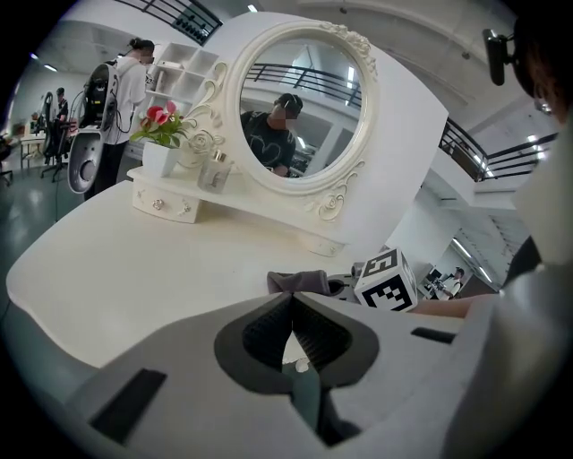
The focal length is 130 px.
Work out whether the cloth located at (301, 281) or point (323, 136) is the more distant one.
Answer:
That would be point (323, 136).
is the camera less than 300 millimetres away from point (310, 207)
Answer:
nope
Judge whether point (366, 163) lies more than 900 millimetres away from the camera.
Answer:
nope
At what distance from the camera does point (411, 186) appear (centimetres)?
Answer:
About 65.9 centimetres from the camera.
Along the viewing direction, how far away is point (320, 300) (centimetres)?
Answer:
About 9.0 centimetres from the camera.
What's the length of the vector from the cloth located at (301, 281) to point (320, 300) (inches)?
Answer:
It comes to 5.9 inches.
